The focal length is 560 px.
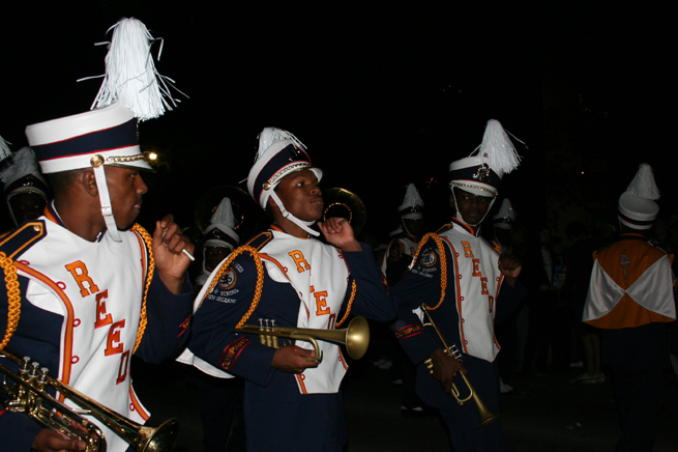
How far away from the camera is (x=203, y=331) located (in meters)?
3.01

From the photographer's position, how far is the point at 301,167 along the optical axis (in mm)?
3368

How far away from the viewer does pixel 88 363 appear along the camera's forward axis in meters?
2.14

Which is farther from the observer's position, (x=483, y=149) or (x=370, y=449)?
(x=370, y=449)

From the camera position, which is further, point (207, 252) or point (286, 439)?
point (207, 252)

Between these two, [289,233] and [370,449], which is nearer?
[289,233]

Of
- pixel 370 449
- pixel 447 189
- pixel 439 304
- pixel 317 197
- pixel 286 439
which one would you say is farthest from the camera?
pixel 447 189

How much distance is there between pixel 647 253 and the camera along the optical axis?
4.77 metres

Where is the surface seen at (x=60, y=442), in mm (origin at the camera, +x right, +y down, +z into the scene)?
(-913, 710, 1872)

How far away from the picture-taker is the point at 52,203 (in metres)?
2.27

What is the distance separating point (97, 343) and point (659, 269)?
4.46 m

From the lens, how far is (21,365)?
203 cm

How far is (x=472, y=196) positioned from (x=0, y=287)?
325 centimetres

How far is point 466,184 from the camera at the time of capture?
4.33 meters

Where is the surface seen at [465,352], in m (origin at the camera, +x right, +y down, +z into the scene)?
(0.87, 0.88, 3.84)

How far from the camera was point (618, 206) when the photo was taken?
507cm

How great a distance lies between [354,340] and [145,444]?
1144 millimetres

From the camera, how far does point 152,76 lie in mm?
2362

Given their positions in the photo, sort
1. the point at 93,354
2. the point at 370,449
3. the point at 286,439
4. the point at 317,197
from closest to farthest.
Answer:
the point at 93,354 → the point at 286,439 → the point at 317,197 → the point at 370,449

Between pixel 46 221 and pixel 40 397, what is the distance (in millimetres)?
654

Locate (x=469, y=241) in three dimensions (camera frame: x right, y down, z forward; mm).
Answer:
(987, 114, 4207)

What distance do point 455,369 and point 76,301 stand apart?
2.41 m

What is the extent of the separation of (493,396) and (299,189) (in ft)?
6.37
